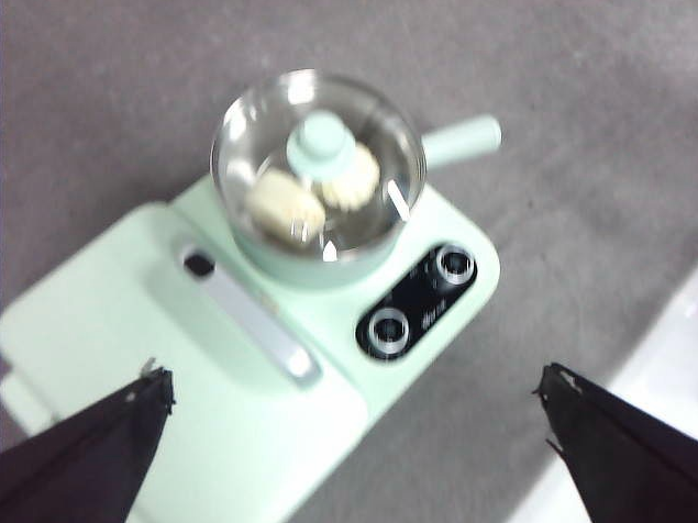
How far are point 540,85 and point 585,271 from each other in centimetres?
22.9

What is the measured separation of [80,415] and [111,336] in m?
0.304

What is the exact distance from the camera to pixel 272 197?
0.365m

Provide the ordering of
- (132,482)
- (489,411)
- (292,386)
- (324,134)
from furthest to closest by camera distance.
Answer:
(489,411), (292,386), (324,134), (132,482)

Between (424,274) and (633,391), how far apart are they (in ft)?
0.780

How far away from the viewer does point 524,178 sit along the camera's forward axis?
542 millimetres

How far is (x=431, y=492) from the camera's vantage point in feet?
1.431

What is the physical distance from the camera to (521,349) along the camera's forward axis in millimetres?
481

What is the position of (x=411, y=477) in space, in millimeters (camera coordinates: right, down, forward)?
(55, 190, 439)

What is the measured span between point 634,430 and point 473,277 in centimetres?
35.7

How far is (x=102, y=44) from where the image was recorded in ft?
1.824

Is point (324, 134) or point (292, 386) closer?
point (324, 134)

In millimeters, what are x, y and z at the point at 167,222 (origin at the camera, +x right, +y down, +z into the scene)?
(-146, -31, 405)

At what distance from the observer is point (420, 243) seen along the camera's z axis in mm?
448

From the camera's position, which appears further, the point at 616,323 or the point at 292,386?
the point at 616,323

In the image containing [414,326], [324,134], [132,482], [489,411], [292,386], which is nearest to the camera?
[132,482]

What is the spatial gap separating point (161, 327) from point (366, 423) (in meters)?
0.170

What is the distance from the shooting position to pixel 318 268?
366 mm

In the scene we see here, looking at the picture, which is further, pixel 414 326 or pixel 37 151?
pixel 37 151

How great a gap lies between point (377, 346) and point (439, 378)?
99 mm

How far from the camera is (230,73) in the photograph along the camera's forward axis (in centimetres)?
55.6

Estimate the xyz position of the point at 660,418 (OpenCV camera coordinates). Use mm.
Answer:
(294, 148, 469)

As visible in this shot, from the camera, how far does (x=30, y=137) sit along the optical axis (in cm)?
51.4
